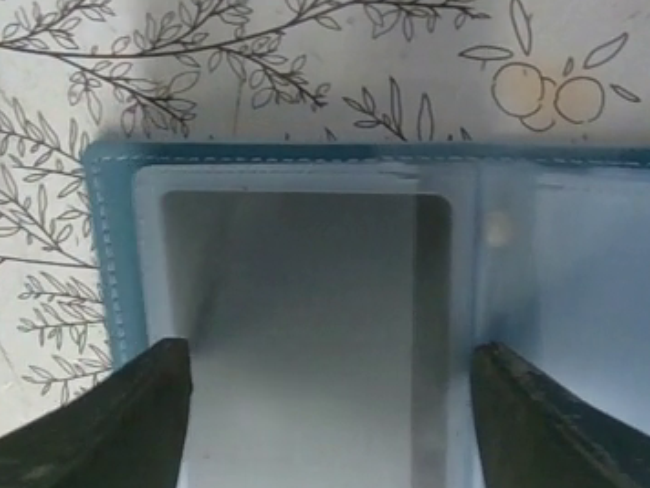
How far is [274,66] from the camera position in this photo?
146 millimetres

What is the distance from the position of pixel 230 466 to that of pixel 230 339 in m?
0.029

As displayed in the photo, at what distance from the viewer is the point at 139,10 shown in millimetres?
148

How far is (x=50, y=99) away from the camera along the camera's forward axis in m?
0.158

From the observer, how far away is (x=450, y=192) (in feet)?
0.452

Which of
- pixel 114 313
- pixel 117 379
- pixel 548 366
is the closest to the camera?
pixel 117 379

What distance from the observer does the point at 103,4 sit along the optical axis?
0.150 m

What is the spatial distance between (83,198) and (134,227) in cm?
1.4

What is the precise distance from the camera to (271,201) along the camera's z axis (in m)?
0.144

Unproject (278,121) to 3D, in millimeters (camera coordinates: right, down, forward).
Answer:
(-9, -23, 149)

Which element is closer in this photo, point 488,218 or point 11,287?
point 488,218

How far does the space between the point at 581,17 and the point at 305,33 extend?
0.047m

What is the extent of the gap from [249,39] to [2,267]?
0.251ft

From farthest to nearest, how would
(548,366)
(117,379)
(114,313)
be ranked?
(114,313), (548,366), (117,379)

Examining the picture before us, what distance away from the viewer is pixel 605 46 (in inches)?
5.19

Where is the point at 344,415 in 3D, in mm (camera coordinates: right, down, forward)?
(4, 34, 154)

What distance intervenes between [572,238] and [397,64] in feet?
0.142

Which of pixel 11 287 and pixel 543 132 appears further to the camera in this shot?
pixel 11 287

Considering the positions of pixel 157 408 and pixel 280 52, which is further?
pixel 280 52

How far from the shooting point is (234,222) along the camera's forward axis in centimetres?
14.7

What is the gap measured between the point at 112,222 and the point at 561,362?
0.092m

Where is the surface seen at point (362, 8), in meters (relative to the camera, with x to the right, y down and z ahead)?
(0.007, -0.041, 0.139)

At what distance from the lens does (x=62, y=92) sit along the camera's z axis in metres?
0.157
